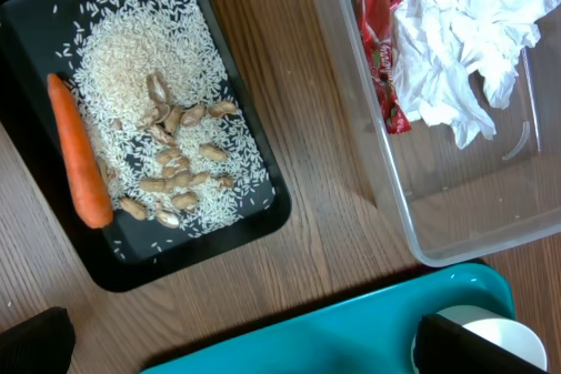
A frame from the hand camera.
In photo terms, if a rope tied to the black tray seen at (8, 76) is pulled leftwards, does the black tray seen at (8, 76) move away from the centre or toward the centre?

Away from the centre

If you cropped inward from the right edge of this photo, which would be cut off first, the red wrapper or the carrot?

The red wrapper

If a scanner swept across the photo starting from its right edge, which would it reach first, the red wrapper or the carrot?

The red wrapper

